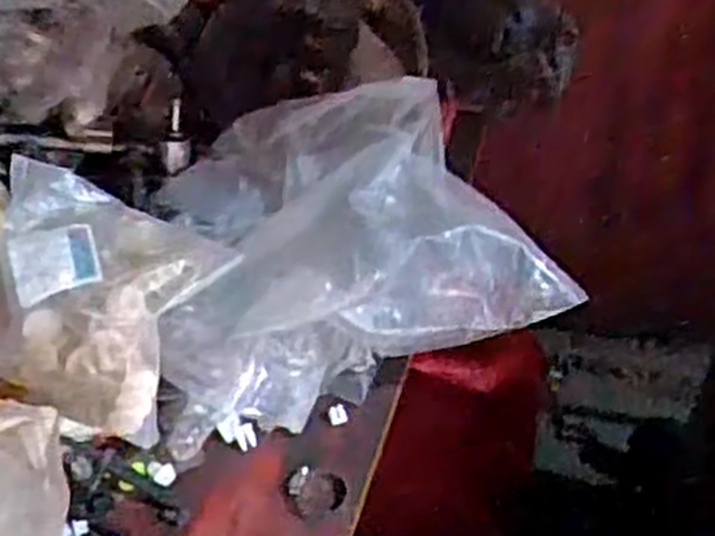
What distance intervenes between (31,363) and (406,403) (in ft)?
2.243

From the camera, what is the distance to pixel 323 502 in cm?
59.8

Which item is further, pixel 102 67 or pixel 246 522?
pixel 102 67

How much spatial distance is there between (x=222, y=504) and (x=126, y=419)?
78 mm

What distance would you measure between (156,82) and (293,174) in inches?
6.49

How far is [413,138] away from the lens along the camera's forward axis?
2.168 feet

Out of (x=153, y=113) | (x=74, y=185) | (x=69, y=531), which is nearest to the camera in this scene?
(x=69, y=531)

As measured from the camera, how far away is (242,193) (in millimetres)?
670

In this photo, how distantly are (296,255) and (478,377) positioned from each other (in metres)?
0.514

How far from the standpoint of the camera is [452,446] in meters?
1.190

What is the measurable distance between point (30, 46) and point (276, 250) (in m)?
0.220

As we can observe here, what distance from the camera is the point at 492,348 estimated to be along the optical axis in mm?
1128

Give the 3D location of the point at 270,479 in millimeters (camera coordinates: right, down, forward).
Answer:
(-54, 131, 610)

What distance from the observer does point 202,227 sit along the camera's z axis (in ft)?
2.199

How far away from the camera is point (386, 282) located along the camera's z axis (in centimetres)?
58.1

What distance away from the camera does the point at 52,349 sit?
58.2 centimetres

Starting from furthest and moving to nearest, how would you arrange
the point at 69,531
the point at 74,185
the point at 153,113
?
the point at 153,113 > the point at 74,185 > the point at 69,531

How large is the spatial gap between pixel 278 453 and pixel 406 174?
0.650ft

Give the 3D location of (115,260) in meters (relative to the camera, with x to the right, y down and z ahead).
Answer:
(-0.150, -0.004, 0.608)

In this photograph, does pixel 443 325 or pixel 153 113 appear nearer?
pixel 443 325

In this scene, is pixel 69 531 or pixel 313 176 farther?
pixel 313 176

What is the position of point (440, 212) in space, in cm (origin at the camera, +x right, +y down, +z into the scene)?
(5.3, -3.5, 62.9)

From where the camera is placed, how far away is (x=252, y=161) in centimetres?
67.0
